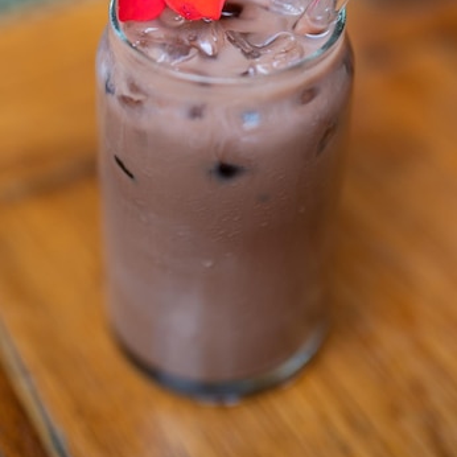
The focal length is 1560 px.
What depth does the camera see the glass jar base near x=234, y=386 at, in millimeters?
498 mm.
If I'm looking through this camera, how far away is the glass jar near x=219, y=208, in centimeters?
45.3 cm.
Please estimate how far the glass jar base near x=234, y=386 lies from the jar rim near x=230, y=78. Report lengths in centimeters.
11.7 cm.
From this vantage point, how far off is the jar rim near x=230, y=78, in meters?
0.434 m.
